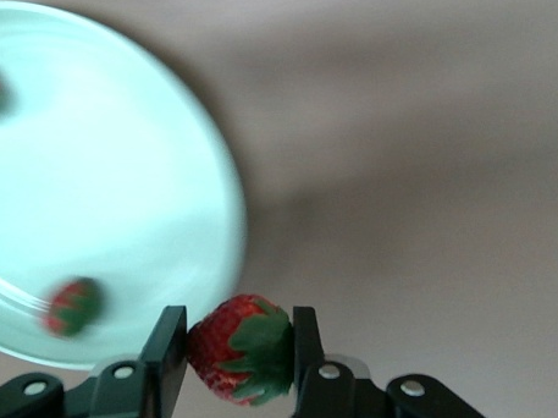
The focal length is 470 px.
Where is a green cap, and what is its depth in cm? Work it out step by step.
Position in the image: (238, 347)
Edges: (244, 399), (283, 310)
Size in pixels = √((283 − 244)² + (399 − 310)²) = 97 px
Actual size ≈ 2.9 cm
Distance from the camera = focal length × actual size ÷ size in pixels = 470 × 2.9 ÷ 97 = 14.1 cm
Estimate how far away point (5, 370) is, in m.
0.31
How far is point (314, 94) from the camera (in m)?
0.23
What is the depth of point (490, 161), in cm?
22.7
